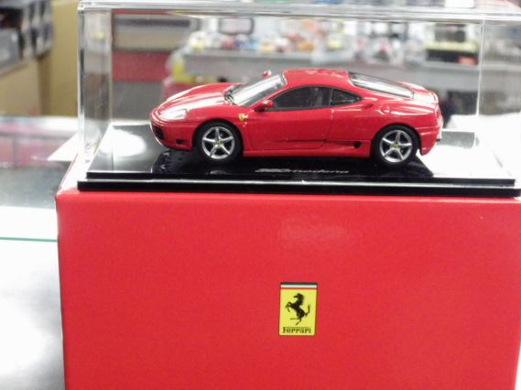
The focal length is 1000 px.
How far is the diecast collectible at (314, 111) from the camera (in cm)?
35.7
